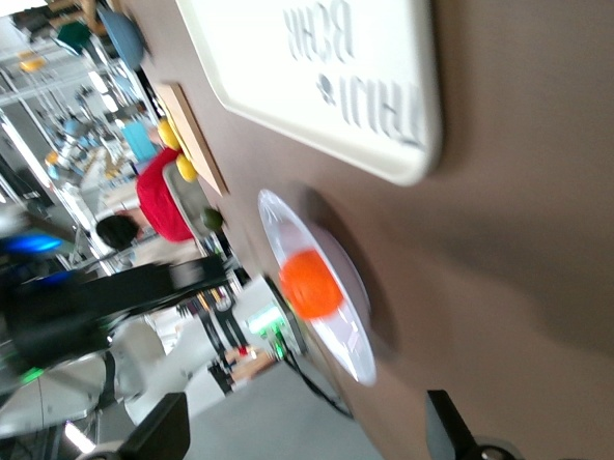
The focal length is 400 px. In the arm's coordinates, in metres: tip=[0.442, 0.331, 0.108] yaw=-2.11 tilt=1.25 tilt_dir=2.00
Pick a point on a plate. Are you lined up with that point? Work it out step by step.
Plate: pixel (347, 343)
Spot straight below the gripper: (500, 275)
Error right in the picture ≈ -0.082 m
Error up in the picture ≈ -0.259 m
Picture right, in the arm's axes = (cos(yaw), sin(yaw)) = (cos(-2.11), sin(-2.11)) = (-0.513, -0.858)
Picture up, in the arm's axes = (-sin(yaw), cos(yaw)) = (0.858, -0.513)
Move = error right × picture right + error up × picture up = -0.082 × (-0.513, -0.858) + (-0.259) × (0.858, -0.513) = (-0.180, 0.203) m
Goal = tip + move = (0.442, 0.331) + (-0.180, 0.203) = (0.262, 0.534) m
Distance to move = √((-0.180)² + 0.203²) = 0.271 m
Lined up (within 0.02 m)? 0.271 ≥ 0.02, so no
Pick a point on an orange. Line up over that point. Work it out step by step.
Orange: pixel (309, 283)
Spot straight below the gripper: (500, 275)
Error right in the picture ≈ -0.123 m
Error up in the picture ≈ -0.163 m
Picture right, in the arm's axes = (cos(yaw), sin(yaw)) = (cos(-2.11), sin(-2.11)) = (-0.513, -0.858)
Picture up, in the arm's axes = (-sin(yaw), cos(yaw)) = (0.858, -0.513)
Move = error right × picture right + error up × picture up = -0.123 × (-0.513, -0.858) + (-0.163) × (0.858, -0.513) = (-0.077, 0.189) m
Goal = tip + move = (0.442, 0.331) + (-0.077, 0.189) = (0.365, 0.520) m
Distance to move = √((-0.077)² + 0.189²) = 0.204 m
Lined up to begin with (within 0.02 m)? 0.204 ≥ 0.02, so no
